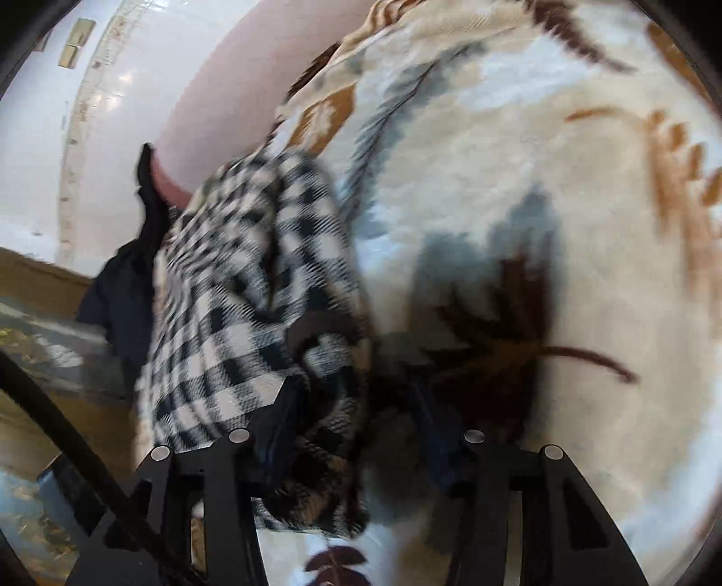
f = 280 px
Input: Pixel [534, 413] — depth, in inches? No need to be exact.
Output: 3 inches
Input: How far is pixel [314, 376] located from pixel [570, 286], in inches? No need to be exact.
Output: 5 inches
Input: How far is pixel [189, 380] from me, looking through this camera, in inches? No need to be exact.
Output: 6 inches
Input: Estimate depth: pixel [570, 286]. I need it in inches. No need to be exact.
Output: 3 inches
